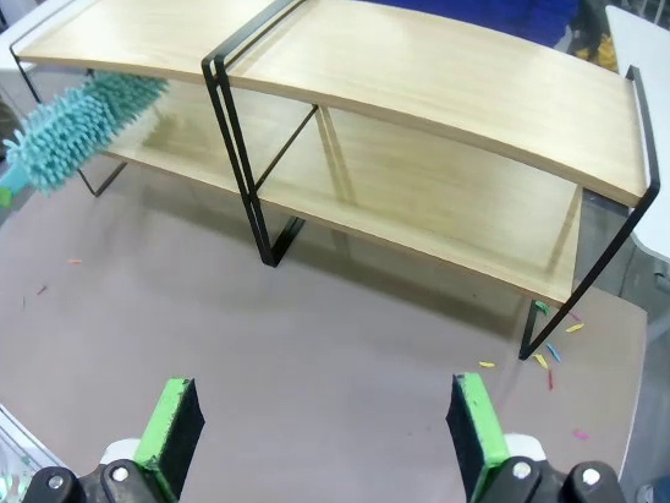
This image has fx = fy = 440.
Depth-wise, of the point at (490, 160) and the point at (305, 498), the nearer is the point at (305, 498).
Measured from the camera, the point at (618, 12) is 1139 millimetres away.
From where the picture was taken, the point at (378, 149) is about 589 millimetres away.
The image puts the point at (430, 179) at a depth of 555 millimetres.
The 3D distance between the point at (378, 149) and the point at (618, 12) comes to 1267 millimetres.
